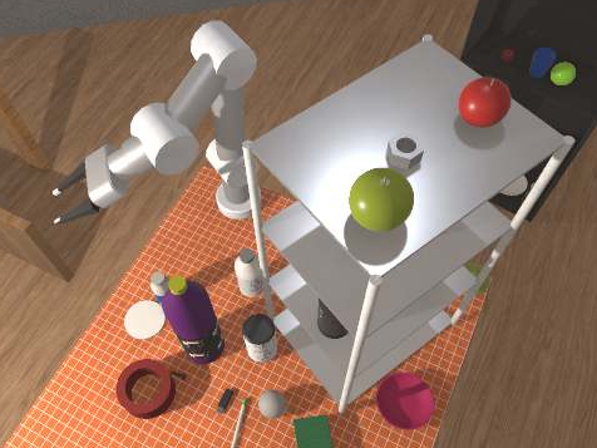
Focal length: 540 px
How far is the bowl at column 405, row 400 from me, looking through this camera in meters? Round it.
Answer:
roughly 1.11 metres
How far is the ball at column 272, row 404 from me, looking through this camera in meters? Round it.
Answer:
roughly 1.06 metres
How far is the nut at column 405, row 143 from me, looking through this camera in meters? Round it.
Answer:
roughly 0.69 metres
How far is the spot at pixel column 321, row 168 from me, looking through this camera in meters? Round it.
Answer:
roughly 0.68 metres
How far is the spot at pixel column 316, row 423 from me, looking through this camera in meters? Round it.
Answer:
roughly 1.06 metres
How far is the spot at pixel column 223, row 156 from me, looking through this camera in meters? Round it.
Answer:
roughly 1.19 metres
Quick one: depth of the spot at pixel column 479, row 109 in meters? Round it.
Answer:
roughly 0.67 metres
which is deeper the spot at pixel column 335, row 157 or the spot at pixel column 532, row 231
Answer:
the spot at pixel column 532, row 231
